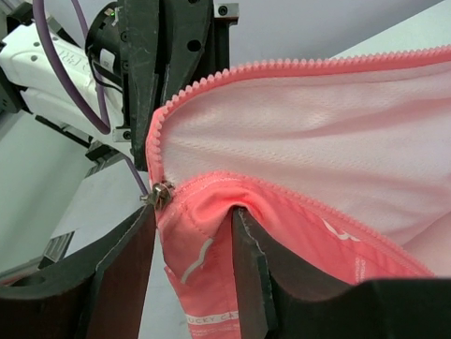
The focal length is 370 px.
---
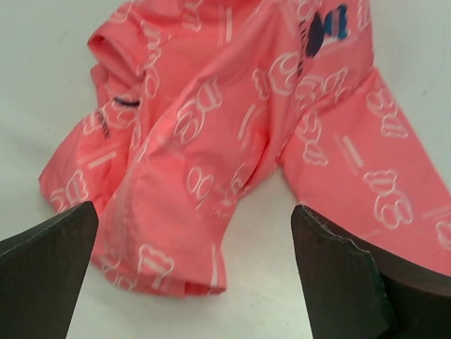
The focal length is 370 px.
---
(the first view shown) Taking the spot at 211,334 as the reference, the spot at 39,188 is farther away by 2273 mm.
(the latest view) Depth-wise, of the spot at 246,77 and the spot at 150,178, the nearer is the spot at 150,178.
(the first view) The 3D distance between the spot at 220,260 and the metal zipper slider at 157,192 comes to 40 mm.
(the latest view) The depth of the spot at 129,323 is 379 mm.
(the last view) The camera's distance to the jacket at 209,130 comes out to 352 mm.
